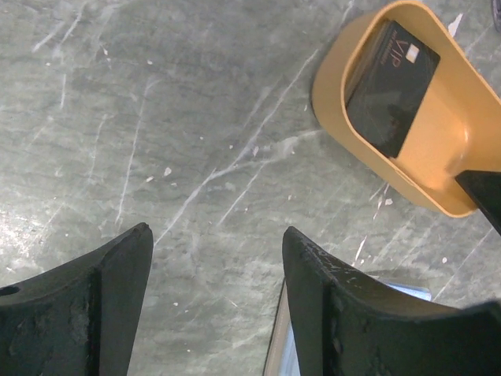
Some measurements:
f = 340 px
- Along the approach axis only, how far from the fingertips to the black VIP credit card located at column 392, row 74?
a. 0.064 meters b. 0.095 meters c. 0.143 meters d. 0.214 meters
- c.
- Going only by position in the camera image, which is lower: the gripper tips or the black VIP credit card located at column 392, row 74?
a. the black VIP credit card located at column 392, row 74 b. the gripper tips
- b.
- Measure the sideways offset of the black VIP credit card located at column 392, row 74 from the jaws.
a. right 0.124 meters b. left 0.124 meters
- a.
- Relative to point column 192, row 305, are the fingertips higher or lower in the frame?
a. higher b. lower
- a.
